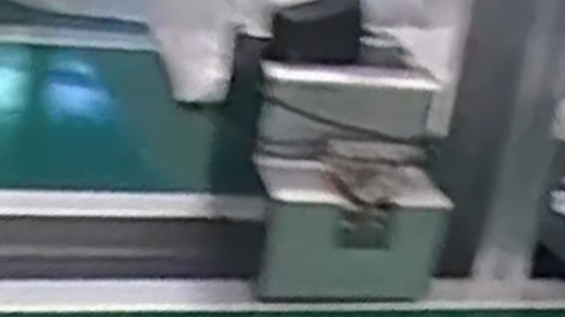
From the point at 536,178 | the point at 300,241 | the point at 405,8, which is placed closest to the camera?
the point at 300,241

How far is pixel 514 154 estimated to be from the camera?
923mm

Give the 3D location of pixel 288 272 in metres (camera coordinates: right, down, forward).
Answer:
(0.004, 0.077, 0.856)

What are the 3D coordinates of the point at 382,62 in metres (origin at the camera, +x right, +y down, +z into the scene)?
(0.073, -0.070, 0.929)

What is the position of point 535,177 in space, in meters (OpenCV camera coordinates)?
(0.186, 0.014, 0.935)

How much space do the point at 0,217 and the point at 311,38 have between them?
0.26 meters

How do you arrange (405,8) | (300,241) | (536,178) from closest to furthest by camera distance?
(300,241) → (536,178) → (405,8)

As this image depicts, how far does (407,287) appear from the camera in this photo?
863mm

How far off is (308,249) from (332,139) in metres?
0.08

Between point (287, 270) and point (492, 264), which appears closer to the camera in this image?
point (287, 270)

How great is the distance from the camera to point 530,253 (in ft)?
3.13

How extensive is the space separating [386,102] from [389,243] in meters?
0.10

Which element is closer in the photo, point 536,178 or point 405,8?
point 536,178

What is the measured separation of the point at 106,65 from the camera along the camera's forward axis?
1.34 meters

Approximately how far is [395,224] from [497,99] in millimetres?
152

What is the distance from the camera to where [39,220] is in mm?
931

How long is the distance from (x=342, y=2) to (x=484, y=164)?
165 mm

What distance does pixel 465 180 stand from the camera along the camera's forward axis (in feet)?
3.17

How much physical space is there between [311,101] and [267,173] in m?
0.06

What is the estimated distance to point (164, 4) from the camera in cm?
144.7

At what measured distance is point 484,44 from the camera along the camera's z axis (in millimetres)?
968

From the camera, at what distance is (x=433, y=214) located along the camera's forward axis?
85.3 cm
